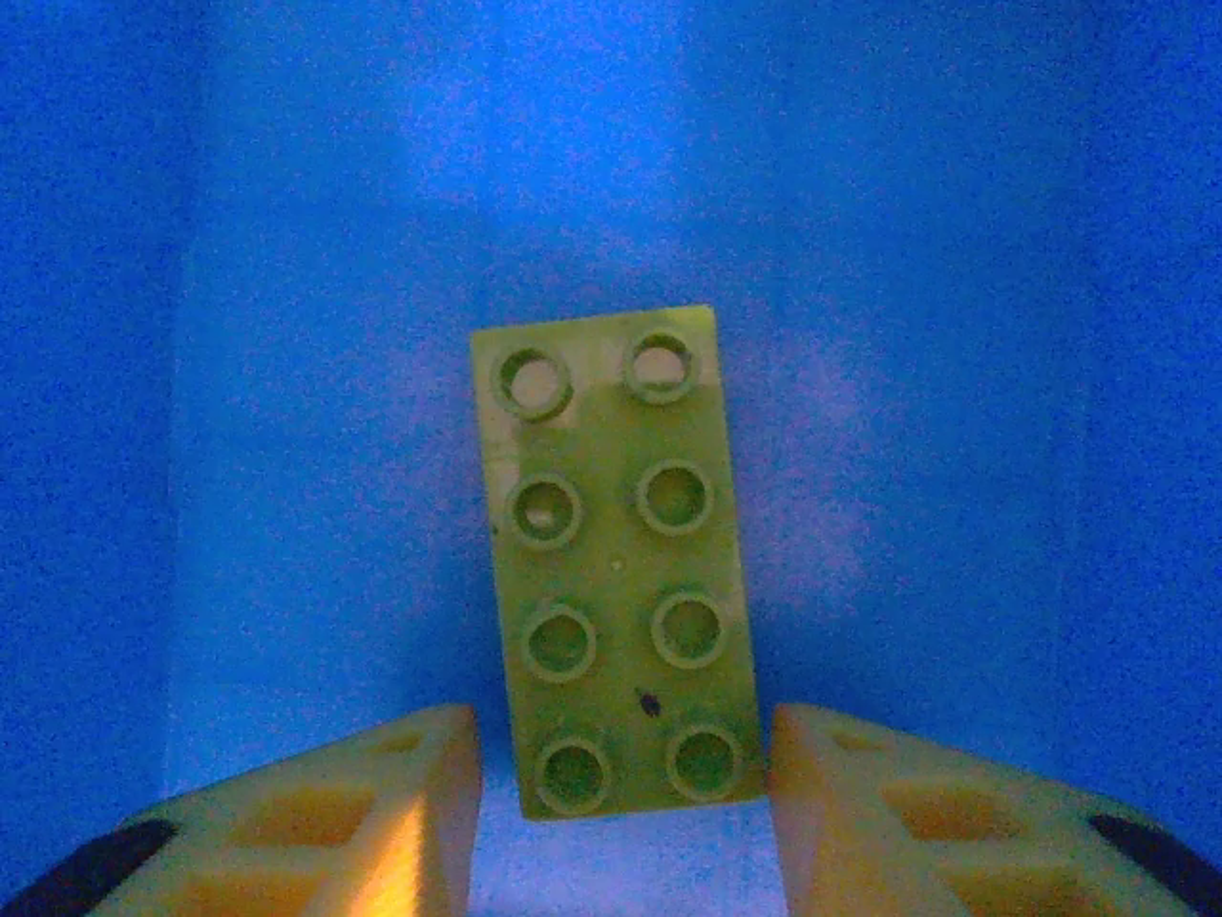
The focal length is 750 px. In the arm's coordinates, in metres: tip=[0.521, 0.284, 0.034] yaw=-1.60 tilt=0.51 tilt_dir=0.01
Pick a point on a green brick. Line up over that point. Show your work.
Green brick: at (611, 566)
Where the gripper would land: (624, 743)
Gap right in the image ≈ -0.002 m
Gap up in the image ≈ 0.023 m
Image right, in the arm's axes = (cos(yaw), sin(yaw)) = (cos(-1.60), sin(-1.60)) = (-0.029, -1.000)
Image up, in the arm's axes = (-sin(yaw), cos(yaw)) = (1.000, -0.029)
Move = gap right × image right + gap up × image up = -0.002 × (-0.029, -1.000) + 0.023 × (1.000, -0.029) = (0.023, 0.001) m
New position = tip + move = (0.521, 0.284) + (0.023, 0.001) = (0.544, 0.285) m
Distance to move = √(0.023² + 0.001²) = 0.023 m
Lined up before the move (within 0.02 m)? 0.023 ≥ 0.02, so no
